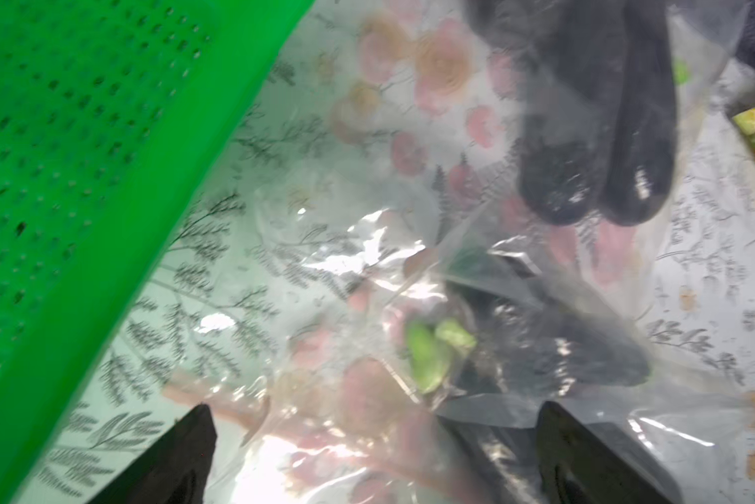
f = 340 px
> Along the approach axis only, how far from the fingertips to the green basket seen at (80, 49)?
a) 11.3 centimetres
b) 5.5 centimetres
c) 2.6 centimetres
a
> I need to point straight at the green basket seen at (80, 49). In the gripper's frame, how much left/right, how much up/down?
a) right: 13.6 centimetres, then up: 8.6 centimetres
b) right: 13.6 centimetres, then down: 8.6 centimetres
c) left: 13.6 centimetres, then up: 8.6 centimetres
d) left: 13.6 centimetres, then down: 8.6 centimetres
c
